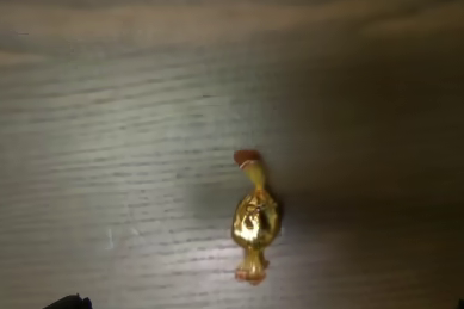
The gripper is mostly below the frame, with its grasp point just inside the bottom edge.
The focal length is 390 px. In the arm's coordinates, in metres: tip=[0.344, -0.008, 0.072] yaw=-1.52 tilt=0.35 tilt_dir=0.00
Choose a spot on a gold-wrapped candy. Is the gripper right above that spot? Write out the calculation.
Gold-wrapped candy: pixel (257, 223)
Going straight down, the gripper lands at: (276, 224)
Offset right in the image ≈ -0.008 m
Offset up in the image ≈ 0.000 m
Image right, in the arm's axes = (cos(yaw), sin(yaw)) = (cos(-1.52), sin(-1.52)) = (0.051, -0.999)
Image up, in the arm's axes = (-sin(yaw), cos(yaw)) = (0.999, 0.051)
Move = offset right × image right + offset up × image up = -0.008 × (0.051, -0.999) + 0.000 × (0.999, 0.051) = (0.000, 0.008) m
Target = tip + move = (0.344, -0.008) + (0.000, 0.008) = (0.344, 0.000) m
Length of the move = √(0.000² + 0.008²) = 0.008 m
Lined up (within 0.02 m)? 0.008 < 0.02, so yes
